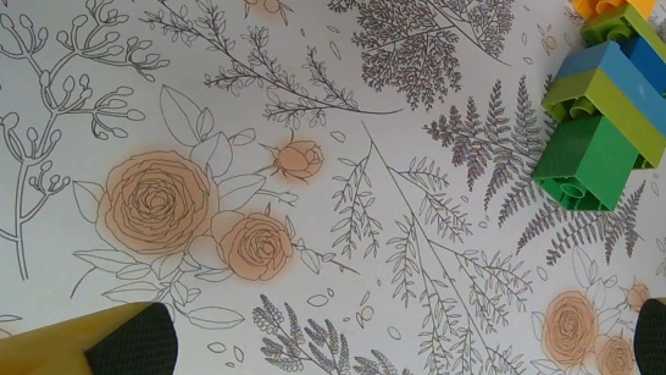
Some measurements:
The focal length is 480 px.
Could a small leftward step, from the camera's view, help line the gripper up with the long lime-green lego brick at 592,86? No.
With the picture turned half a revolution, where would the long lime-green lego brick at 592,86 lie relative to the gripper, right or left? Left.
